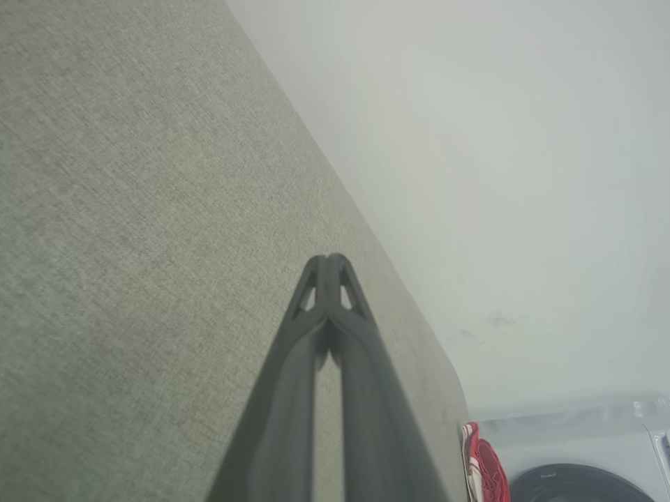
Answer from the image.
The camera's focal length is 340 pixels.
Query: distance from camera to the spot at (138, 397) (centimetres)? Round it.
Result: 15 centimetres
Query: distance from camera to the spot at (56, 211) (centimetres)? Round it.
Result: 14 centimetres
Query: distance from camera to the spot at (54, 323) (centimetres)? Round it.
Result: 13 centimetres
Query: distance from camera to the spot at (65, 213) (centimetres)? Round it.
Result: 14 centimetres
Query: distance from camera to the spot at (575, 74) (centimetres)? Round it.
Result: 50 centimetres
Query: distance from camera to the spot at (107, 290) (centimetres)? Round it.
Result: 15 centimetres
